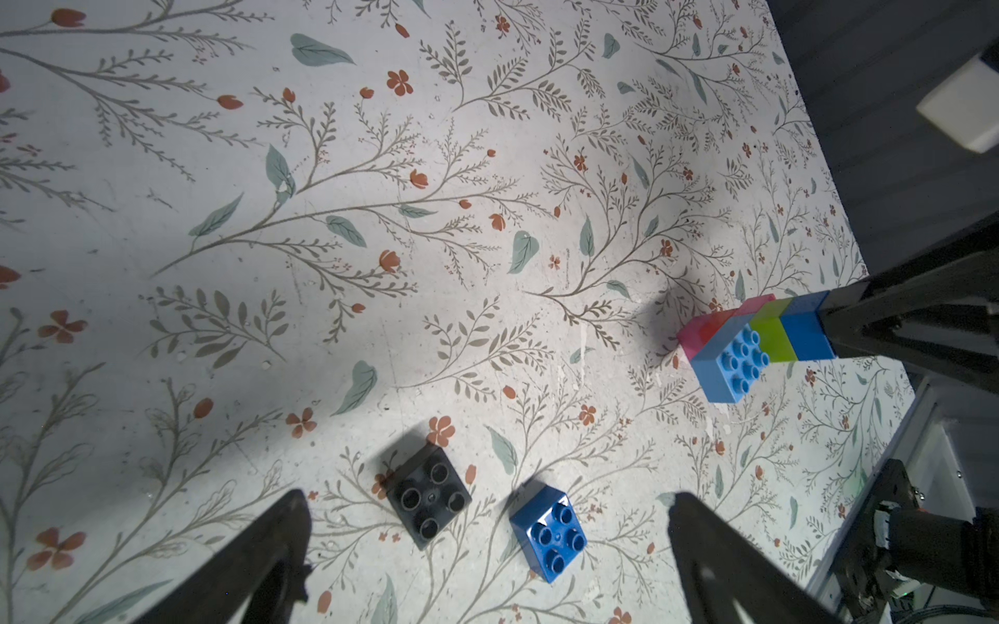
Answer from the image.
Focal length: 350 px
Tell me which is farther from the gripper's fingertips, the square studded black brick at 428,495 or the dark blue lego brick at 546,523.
dark blue lego brick
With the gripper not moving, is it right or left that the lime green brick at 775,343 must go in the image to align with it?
left
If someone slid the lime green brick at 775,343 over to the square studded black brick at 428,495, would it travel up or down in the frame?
down
